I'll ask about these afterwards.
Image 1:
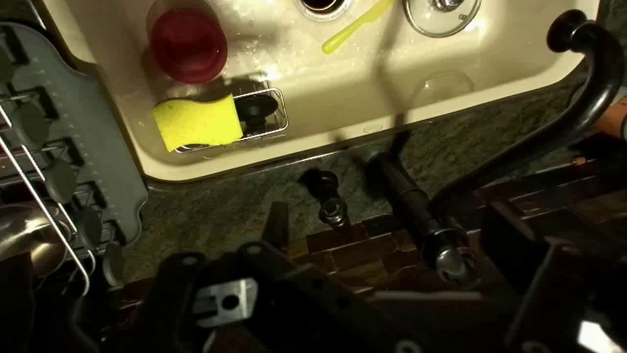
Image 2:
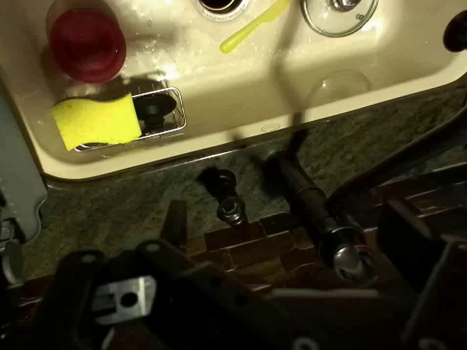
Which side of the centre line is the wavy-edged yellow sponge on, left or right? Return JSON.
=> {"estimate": "left"}
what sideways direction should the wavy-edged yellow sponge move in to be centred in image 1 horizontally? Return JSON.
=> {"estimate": "right"}
